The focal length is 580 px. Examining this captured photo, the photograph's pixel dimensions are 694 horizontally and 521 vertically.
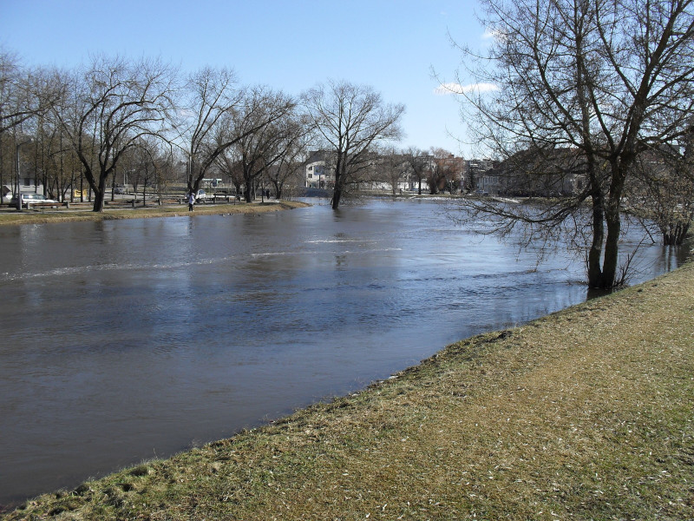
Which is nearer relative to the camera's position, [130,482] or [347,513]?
[347,513]

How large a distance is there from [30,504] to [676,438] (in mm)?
5284

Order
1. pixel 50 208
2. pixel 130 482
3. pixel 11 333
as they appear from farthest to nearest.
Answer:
pixel 50 208 → pixel 11 333 → pixel 130 482

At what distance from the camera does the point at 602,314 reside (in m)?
10.6

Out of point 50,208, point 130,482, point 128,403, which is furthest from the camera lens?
point 50,208

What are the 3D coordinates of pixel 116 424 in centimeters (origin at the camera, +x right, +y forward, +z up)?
(-270, 686, -192)

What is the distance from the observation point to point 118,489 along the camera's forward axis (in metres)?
4.47

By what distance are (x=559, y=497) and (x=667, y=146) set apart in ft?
38.1

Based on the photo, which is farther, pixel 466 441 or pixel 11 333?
pixel 11 333

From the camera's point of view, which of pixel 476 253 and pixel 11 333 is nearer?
pixel 11 333

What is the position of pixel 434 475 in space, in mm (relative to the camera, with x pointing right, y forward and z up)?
(648, 4340, -1596)

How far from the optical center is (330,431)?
5.41 metres

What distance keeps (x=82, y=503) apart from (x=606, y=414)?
15.0ft

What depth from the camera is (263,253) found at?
24.1 m

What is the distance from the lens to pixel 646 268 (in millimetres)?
20688

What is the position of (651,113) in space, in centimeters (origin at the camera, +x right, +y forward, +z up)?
(658, 1264, 318)

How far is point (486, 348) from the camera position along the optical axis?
8.58 m

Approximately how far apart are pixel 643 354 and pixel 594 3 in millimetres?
8830

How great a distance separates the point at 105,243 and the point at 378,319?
17.3 m

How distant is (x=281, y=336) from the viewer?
1097 centimetres

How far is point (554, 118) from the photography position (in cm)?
1383

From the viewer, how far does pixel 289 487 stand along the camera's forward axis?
4.25m

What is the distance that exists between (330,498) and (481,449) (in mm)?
1417
